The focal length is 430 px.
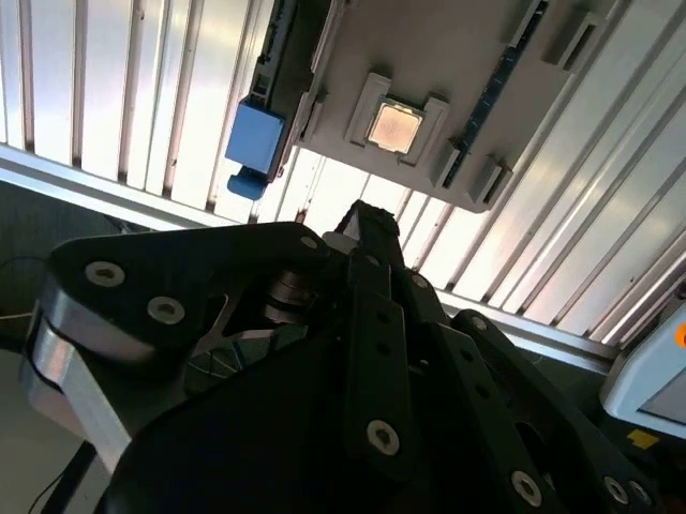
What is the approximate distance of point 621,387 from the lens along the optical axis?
1.369ft

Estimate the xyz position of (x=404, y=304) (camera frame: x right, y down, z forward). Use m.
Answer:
(0.018, 0.014, 0.119)

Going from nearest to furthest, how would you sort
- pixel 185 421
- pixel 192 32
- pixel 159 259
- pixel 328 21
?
1. pixel 185 421
2. pixel 159 259
3. pixel 328 21
4. pixel 192 32

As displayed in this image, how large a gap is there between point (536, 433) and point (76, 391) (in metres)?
0.098

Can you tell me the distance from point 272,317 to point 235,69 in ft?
0.882

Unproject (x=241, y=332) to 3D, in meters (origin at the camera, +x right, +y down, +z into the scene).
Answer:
(-0.027, 0.021, 0.114)

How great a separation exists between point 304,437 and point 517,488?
0.114 feet

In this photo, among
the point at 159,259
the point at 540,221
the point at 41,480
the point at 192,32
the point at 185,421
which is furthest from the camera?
the point at 41,480

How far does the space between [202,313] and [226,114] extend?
297 mm

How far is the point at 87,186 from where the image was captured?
1.258 feet

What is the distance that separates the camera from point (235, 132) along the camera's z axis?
0.612 ft

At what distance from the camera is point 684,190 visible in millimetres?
355

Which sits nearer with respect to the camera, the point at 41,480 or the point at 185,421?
the point at 185,421

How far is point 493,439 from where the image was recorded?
75 mm

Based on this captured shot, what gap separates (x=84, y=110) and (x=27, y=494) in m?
1.529

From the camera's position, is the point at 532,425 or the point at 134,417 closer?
the point at 134,417

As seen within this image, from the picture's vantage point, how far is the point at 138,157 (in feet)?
1.197

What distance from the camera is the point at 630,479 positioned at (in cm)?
8.7

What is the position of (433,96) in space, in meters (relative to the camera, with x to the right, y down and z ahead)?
(0.069, -0.117, 0.316)

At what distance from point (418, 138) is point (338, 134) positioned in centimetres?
6.3

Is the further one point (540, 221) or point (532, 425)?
point (540, 221)

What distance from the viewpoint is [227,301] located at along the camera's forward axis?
0.101m

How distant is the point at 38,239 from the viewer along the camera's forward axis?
1.409 m
